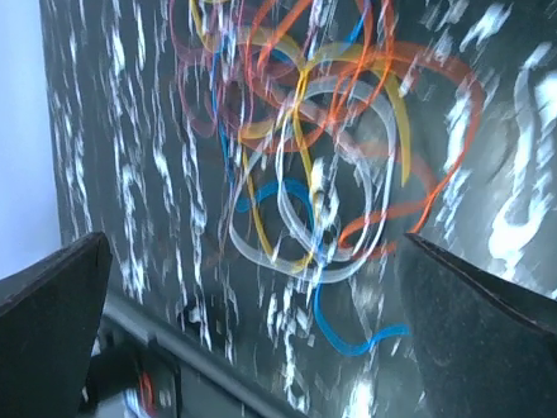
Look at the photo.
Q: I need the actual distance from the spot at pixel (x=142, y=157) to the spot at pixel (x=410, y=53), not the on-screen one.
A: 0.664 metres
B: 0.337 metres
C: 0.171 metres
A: B
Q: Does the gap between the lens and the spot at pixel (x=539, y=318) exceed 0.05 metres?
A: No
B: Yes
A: B
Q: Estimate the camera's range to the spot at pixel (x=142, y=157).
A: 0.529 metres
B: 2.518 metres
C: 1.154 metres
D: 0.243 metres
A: A
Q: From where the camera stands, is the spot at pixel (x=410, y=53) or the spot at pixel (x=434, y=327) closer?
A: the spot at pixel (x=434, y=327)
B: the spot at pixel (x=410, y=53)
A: A
